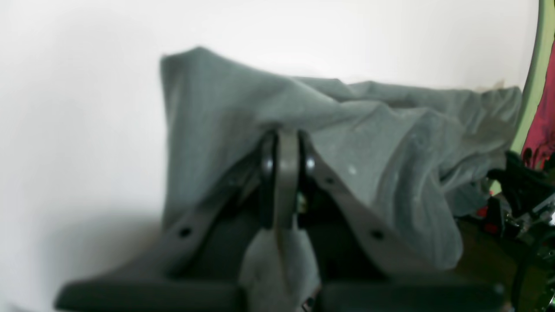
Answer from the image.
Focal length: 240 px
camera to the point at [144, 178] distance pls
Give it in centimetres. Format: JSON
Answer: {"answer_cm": 10.3}
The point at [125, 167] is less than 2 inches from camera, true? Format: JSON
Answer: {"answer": false}
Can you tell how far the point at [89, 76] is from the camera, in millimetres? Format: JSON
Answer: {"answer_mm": 83}
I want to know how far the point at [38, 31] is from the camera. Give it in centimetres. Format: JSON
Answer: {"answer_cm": 7.2}
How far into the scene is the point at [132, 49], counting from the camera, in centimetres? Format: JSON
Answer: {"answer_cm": 8.7}
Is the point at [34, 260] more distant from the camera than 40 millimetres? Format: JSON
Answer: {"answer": true}
